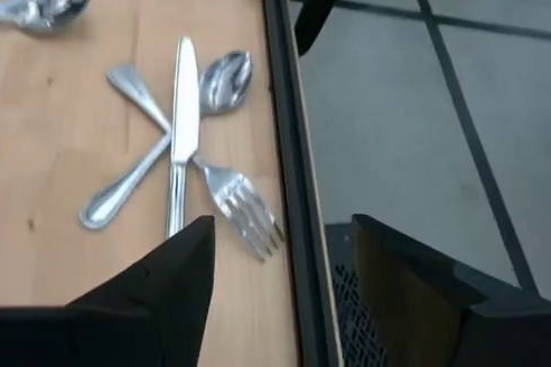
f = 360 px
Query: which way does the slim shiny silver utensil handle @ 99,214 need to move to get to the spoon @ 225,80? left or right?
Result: right
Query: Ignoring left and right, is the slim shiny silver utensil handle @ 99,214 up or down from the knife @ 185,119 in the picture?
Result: down
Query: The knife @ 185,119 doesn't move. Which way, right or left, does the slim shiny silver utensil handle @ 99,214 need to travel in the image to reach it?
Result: right
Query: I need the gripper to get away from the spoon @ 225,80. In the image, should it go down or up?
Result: down
